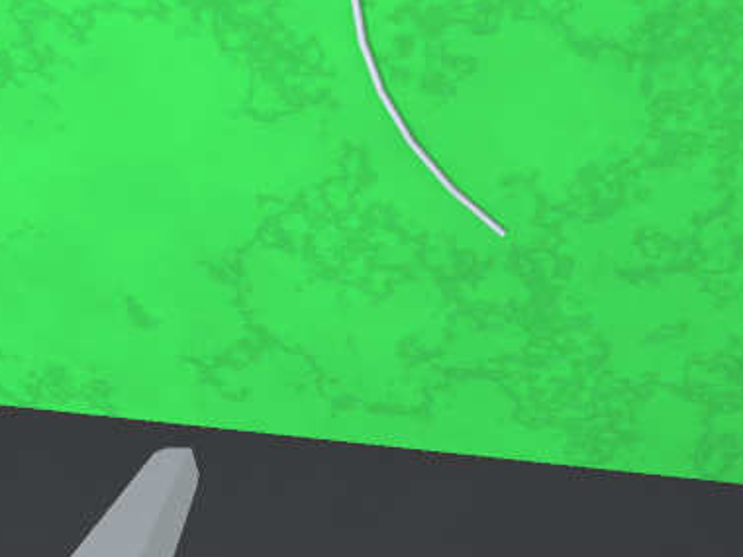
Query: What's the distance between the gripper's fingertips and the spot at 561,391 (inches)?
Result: 12.0 inches
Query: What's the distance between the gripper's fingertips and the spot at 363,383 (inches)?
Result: 12.1 inches
